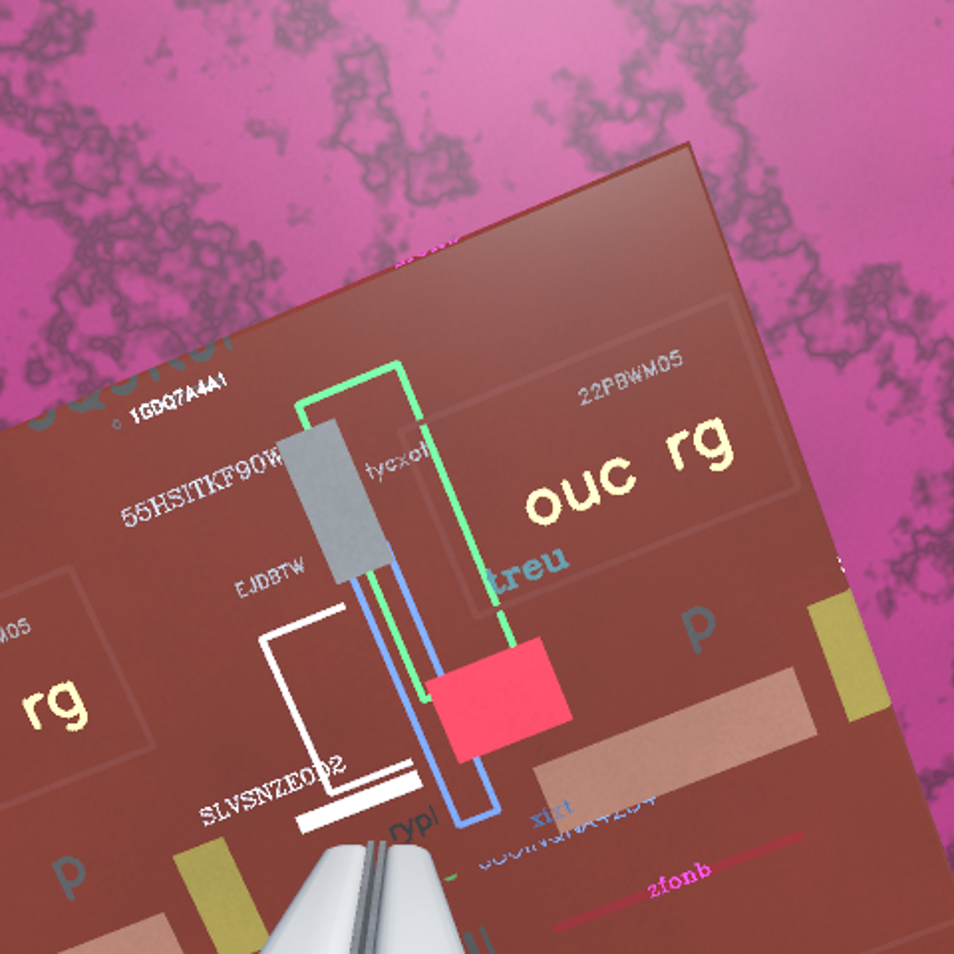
**Question:** How does the arm need to move the fingertips, in the gripper frame, to reach the box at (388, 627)?
(A) right: 0.0 inches, up: 1.1 inches, forward: 0.5 inches
(B) right: 0.0 inches, down: 1.1 inches, forward: 0.5 inches
**Answer:** A

**Question:** How does the arm need to move the fingertips, in the gripper frame, to reach the spot at (939, 169)?
(A) right: 3.4 inches, down: 3.8 inches, forward: 1.5 inches
(B) right: 3.4 inches, up: 3.8 inches, forward: 1.5 inches
(C) left: 3.4 inches, down: 3.8 inches, forward: 1.5 inches
(D) left: 3.4 inches, up: 3.8 inches, forward: 1.5 inches
**Answer:** B

**Question:** How does the arm need to move the fingertips, in the gripper frame, to reach the spot at (499, 420)?
(A) right: 0.6 inches, up: 2.3 inches, forward: 0.5 inches
(B) right: 0.6 inches, down: 2.3 inches, forward: 0.5 inches
**Answer:** A

